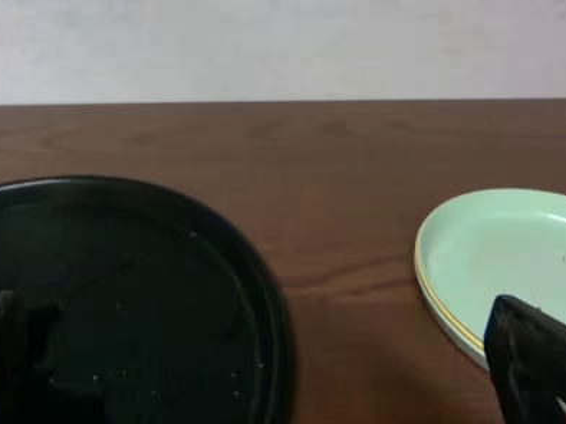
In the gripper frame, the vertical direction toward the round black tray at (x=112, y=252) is down.
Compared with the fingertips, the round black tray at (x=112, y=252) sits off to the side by 0.111 meters left.
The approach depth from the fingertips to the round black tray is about 0.235 meters.
